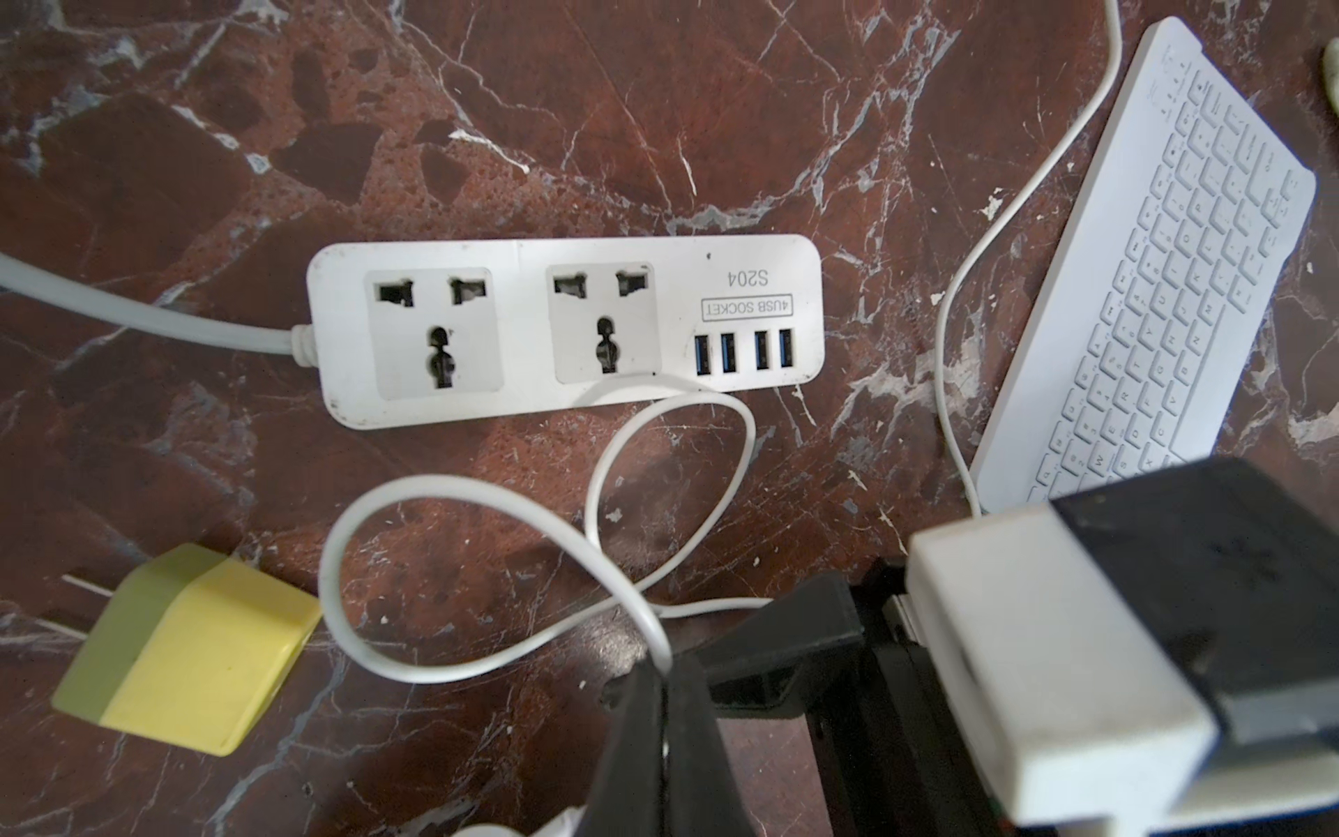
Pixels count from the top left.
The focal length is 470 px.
If the yellow adapter seen at (188, 653) were mistakenly moved to exactly where the white power strip seen at (566, 325) is, would it shift to the right or left? right
Counting pixel rows from the top of the image, which of the white power strip seen at (566, 325) or the yellow adapter seen at (188, 653) has the lower row index? the white power strip
One statement says the yellow adapter seen at (188, 653) is right of the image centre; another says it is left. Which should be accepted, the second or the first? the second
If this image were a map with north pointing down, which of the white power strip seen at (566, 325) or the yellow adapter seen at (188, 653) would lie further north? the yellow adapter
